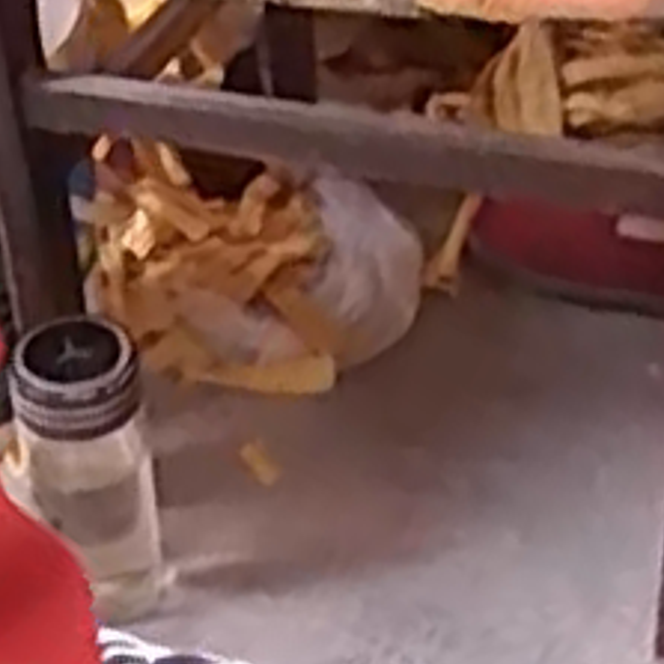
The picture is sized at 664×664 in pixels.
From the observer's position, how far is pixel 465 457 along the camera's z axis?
106.5 cm

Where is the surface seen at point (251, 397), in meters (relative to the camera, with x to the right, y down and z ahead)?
(-0.051, 0.041, 1.115)

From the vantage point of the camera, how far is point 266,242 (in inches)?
47.95

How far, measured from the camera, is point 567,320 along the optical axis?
1.180 meters

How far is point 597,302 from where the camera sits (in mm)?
1189

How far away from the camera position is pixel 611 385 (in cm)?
113.0

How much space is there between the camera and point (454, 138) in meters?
0.806

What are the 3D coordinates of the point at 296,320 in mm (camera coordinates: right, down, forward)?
(-24, -8, 1165)

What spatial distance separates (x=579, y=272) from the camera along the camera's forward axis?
1201 mm

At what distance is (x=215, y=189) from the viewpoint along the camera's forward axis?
125.1 cm

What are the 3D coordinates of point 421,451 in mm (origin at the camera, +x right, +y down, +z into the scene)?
(53, 71, 1071)

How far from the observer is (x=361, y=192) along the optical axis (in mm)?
1247

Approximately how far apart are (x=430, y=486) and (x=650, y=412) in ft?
0.530
